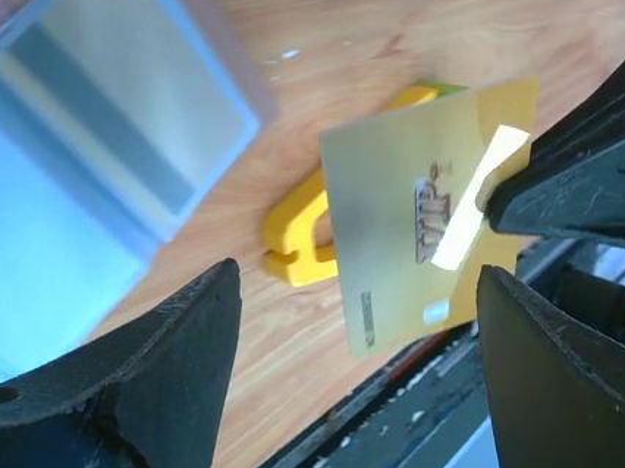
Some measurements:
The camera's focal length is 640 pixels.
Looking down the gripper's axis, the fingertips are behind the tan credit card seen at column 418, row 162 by 1.9 cm.
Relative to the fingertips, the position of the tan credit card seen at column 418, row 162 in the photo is higher.
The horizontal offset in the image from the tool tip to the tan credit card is 1.4 cm right.
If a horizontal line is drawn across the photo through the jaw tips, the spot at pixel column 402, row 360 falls below it.
